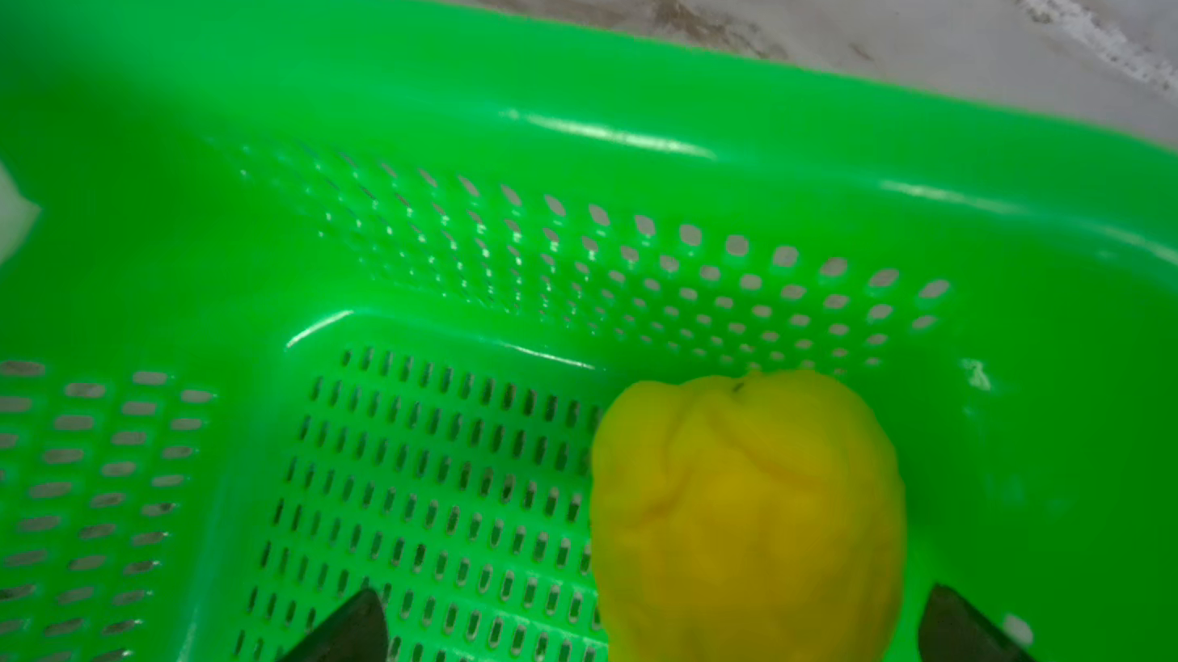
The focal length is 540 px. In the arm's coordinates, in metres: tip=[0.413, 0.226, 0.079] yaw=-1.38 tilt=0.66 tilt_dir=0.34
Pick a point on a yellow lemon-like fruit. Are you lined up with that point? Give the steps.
Yellow lemon-like fruit: at (747, 565)
Going straight down, the gripper lands at: (648, 615)
Offset right in the picture ≈ 0.017 m
Offset up in the picture ≈ 0.010 m
Picture right, in the arm's axes = (cos(yaw), sin(yaw)) = (cos(-1.38), sin(-1.38)) = (0.190, -0.982)
Picture up, in the arm's axes = (-sin(yaw), cos(yaw)) = (0.982, 0.190)
Move = offset right * picture right + offset up * picture up = 0.017 * (0.190, -0.982) + 0.010 * (0.982, 0.190) = (0.013, -0.015) m
Goal = tip + move = (0.413, 0.226) + (0.013, -0.015) = (0.426, 0.211) m
Distance to move = sqrt(0.013^2 + (-0.015)^2) = 0.01985 m
Lined up (within 0.02 m)? 0.01985 < 0.02, so yes
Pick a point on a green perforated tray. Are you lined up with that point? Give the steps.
Green perforated tray: at (730, 105)
Going straight down, the gripper lands at: (648, 615)
Offset right in the picture ≈ 0.015 m
Offset up in the picture ≈ 0.069 m
Picture right, in the arm's axes = (cos(yaw), sin(yaw)) = (cos(-1.38), sin(-1.38)) = (0.190, -0.982)
Picture up, in the arm's axes = (-sin(yaw), cos(yaw)) = (0.982, 0.190)
Move = offset right * picture right + offset up * picture up = 0.015 * (0.190, -0.982) + 0.069 * (0.982, 0.190) = (0.071, -0.002) m
Goal = tip + move = (0.413, 0.226) + (0.071, -0.002) = (0.484, 0.224) m
Distance to move = sqrt(0.071^2 + (-0.002)^2) = 0.071 m
Lined up (within 0.02 m)? 0.071 >= 0.02, so no
